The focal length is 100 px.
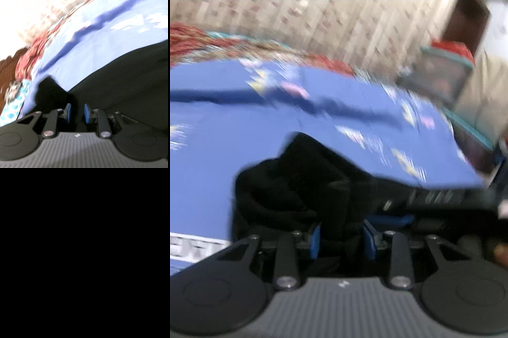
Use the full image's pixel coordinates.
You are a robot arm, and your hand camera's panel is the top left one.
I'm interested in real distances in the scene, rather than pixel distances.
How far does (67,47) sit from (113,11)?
383 mm

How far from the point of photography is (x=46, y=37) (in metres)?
0.976

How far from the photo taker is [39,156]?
0.037m

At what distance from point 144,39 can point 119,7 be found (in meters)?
0.311

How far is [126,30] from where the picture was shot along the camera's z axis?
337 mm

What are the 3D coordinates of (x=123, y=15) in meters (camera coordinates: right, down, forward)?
(0.214, -0.355, 0.398)

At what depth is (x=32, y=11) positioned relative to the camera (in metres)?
1.026

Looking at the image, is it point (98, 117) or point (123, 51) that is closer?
point (98, 117)

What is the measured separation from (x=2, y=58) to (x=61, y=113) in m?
1.573

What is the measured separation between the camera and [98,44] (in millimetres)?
443

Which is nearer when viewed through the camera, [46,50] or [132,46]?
[132,46]

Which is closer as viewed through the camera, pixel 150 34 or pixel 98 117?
pixel 98 117

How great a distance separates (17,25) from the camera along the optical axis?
116.3cm

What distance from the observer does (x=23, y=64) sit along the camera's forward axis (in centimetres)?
102.3

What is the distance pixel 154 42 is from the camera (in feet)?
0.681

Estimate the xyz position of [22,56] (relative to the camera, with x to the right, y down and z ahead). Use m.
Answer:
(-0.871, -0.405, 1.198)

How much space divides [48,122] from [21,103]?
825mm
